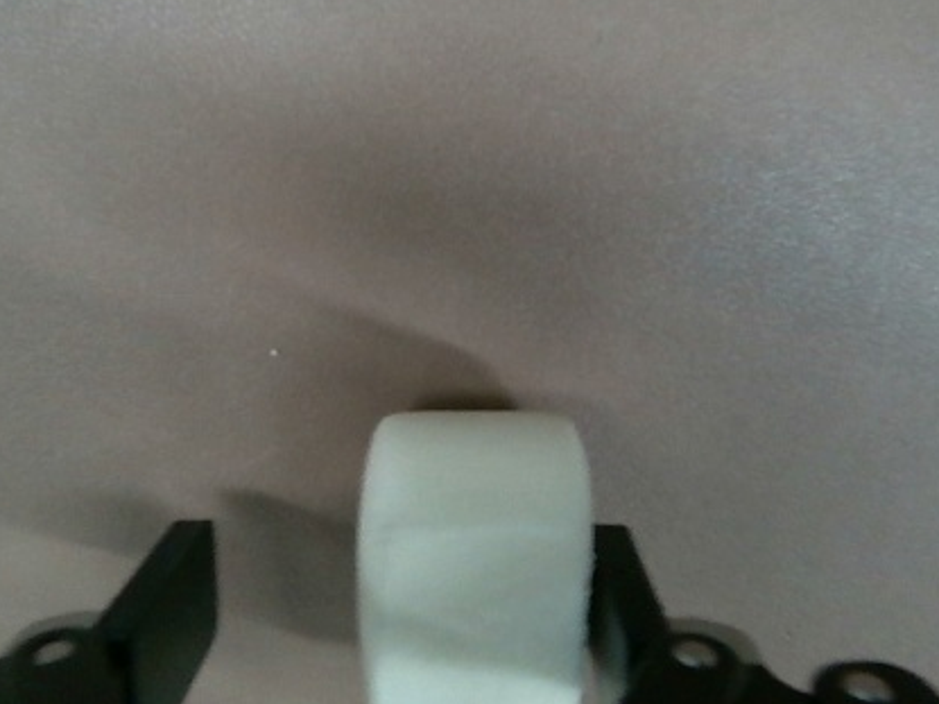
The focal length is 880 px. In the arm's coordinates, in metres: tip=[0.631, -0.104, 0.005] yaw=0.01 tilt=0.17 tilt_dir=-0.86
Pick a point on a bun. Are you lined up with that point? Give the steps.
Bun: pixel (474, 580)
Where the gripper would land: (397, 594)
Error right in the image ~ 0.010 m
Error up in the image ~ 0.020 m
Image right, in the arm's axes = (cos(yaw), sin(yaw)) = (cos(0.01), sin(0.01)) = (1.000, 0.010)
Image up, in the arm's axes = (-sin(yaw), cos(yaw)) = (-0.010, 1.000)
Move = error right * image right + error up * image up = 0.010 * (1.000, 0.010) + 0.020 * (-0.010, 1.000) = (0.010, 0.020) m
Target = tip + move = (0.631, -0.104) + (0.010, 0.020) = (0.641, -0.084) m
Distance to move = sqrt(0.010**2 + 0.020**2) = 0.022 m
Lined up (within 0.02 m)? 0.022 >= 0.02, so no
